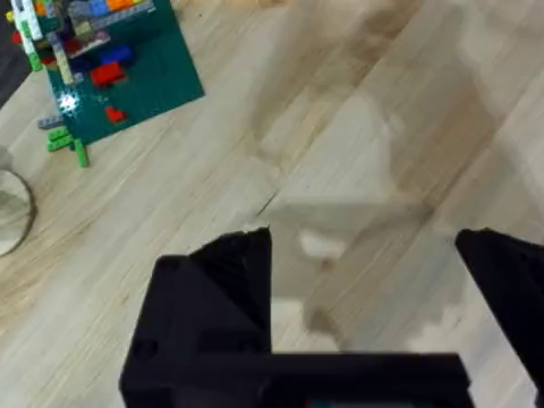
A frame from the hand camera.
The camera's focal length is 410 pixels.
[request] Tell me the distance from the camera to the spot at 325,314. Roughly is fine.
[reply] Looks like 40 cm.
[request] What's the range from the camera to the spot at 57,362? Roughly is fine.
[reply] 42 cm.
[request] Roughly how far is the spot at 421,118 from the spot at 459,288 in the actual scene? Roughly is fine.
[reply] Looks like 17 cm.
[request] How far back from the lens is the spot at 416,273? Roughly is fine.
[reply] Approximately 39 cm.
[request] Give the depth of the spot at 99,179 relative to the camera. Roughly is fine.
[reply] It's 45 cm away.
[request] please estimate depth for the spot at 421,118
Roughly is fine.
[reply] 42 cm from the camera.
